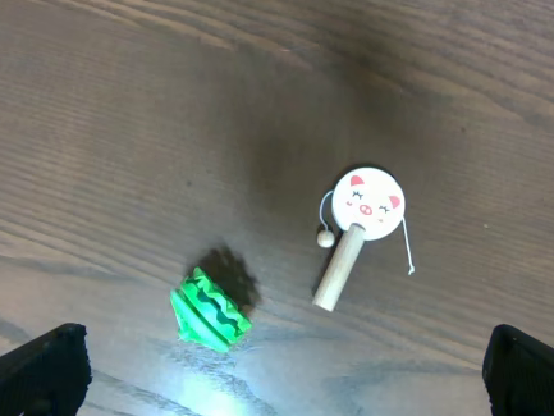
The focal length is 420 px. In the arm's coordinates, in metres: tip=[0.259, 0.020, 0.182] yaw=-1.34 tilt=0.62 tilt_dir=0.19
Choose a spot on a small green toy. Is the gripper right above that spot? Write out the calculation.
Small green toy: at (211, 311)
Spot straight below the gripper: (272, 294)
Gap right in the image: about -0.035 m
Gap up in the image: about -0.007 m
Image right, in the arm's axes = (cos(yaw), sin(yaw)) = (cos(-1.34), sin(-1.34)) = (0.229, -0.973)
Image up, in the arm's axes = (-sin(yaw), cos(yaw)) = (0.973, 0.229)
Move = gap right * image right + gap up * image up = -0.035 * (0.229, -0.973) + (-0.007) * (0.973, 0.229) = (-0.015, 0.032) m
Goal = tip + move = (0.259, 0.020) + (-0.015, 0.032) = (0.244, 0.052) m
Distance to move = sqrt((-0.015)^2 + 0.032^2) = 0.035 m
Lined up (within 0.02 m)? 0.035 >= 0.02, so no
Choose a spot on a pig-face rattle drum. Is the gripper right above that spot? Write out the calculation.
Pig-face rattle drum: at (361, 231)
Spot straight below the gripper: (272, 294)
Gap right in the image: about 0.060 m
Gap up in the image: about 0.042 m
Image right, in the arm's axes = (cos(yaw), sin(yaw)) = (cos(-1.34), sin(-1.34)) = (0.229, -0.973)
Image up, in the arm's axes = (-sin(yaw), cos(yaw)) = (0.973, 0.229)
Move = gap right * image right + gap up * image up = 0.060 * (0.229, -0.973) + 0.042 * (0.973, 0.229) = (0.055, -0.049) m
Goal = tip + move = (0.259, 0.020) + (0.055, -0.049) = (0.314, -0.029) m
Distance to move = sqrt(0.055^2 + (-0.049)^2) = 0.074 m
Lined up (within 0.02 m)? 0.074 >= 0.02, so no
